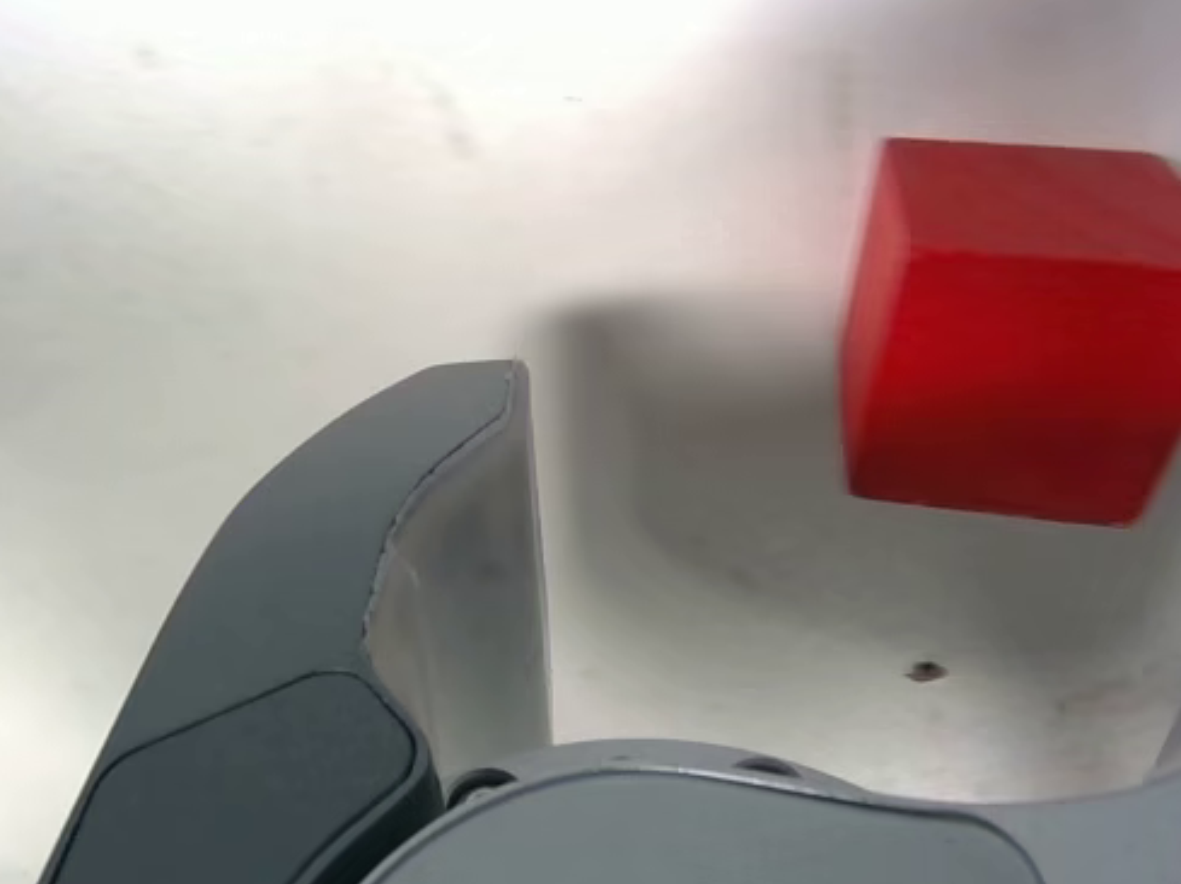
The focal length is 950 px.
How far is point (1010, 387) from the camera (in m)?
0.123
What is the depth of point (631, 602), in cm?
21.8
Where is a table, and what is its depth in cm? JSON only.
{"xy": [114, 192], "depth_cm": 17.9}
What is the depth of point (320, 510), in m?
0.093
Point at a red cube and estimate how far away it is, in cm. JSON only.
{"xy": [1030, 324], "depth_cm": 11.8}
